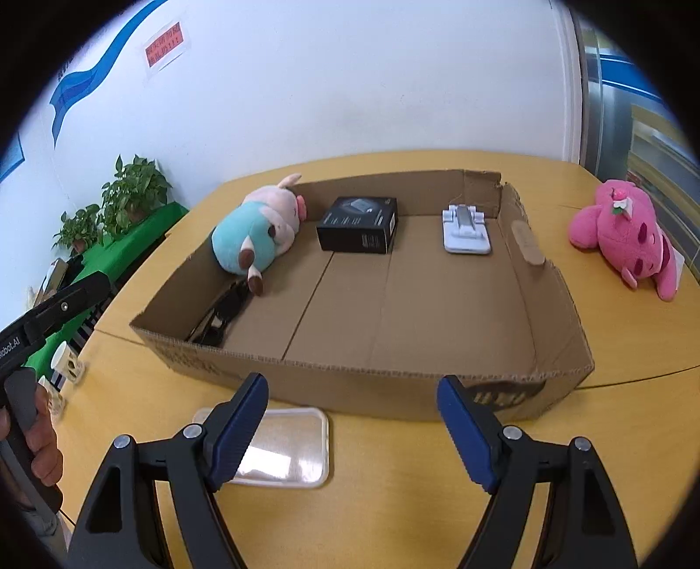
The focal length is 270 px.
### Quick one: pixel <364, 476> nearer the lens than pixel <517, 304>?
Yes

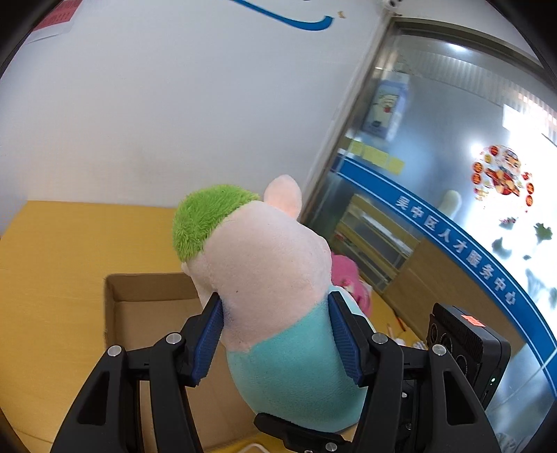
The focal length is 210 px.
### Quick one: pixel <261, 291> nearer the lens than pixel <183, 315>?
Yes

